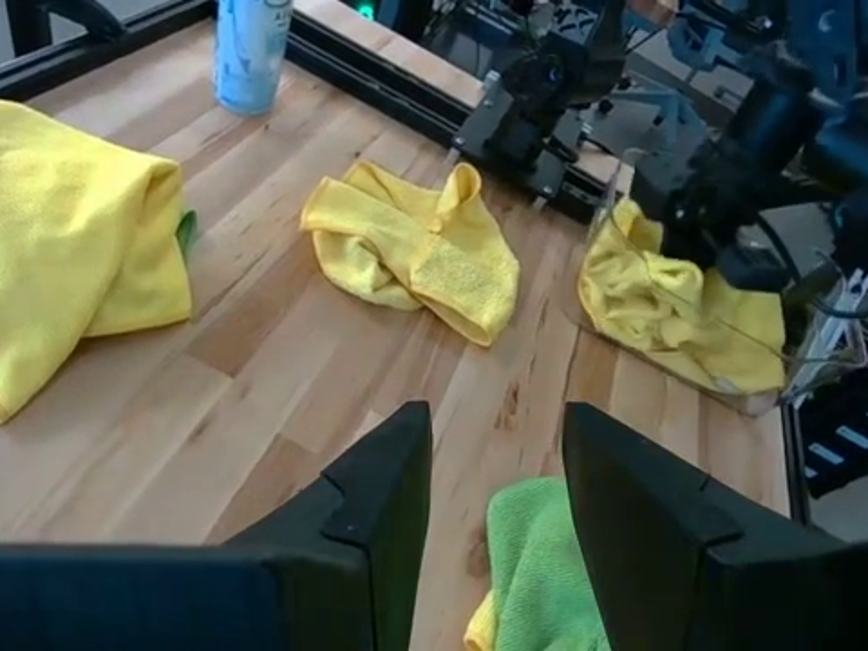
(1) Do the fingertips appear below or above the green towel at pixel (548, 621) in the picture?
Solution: above
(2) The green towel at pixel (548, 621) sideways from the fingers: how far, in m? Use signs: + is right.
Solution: 0.045
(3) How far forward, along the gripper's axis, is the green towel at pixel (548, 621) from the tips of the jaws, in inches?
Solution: 6.2
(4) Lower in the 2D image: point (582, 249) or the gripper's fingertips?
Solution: the gripper's fingertips
